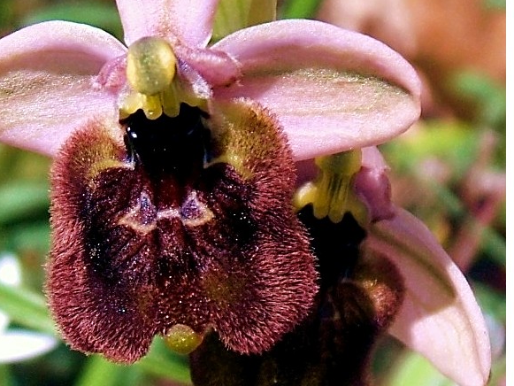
(1) The hairy labellum located at (177, 234) width, in mm?
Solution: 11 mm
(2) Taking depth into account, what's the distance between the hairy labellum located at (177, 234) and the orchid flower located at (177, 127), in mm?
Solution: 5 mm
